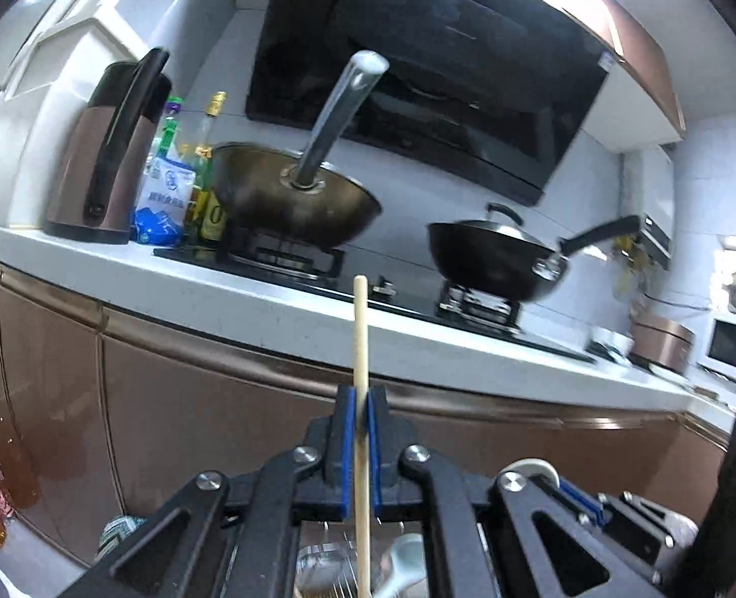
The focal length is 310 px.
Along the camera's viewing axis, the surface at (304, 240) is 512 millimeters out.
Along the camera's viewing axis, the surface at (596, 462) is 373 millimeters out.
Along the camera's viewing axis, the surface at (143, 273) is 227 millimeters out.
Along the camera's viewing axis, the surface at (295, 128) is 753 millimeters out.
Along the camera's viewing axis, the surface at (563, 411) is 328 millimeters out.
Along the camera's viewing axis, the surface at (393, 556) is 196 millimeters out.
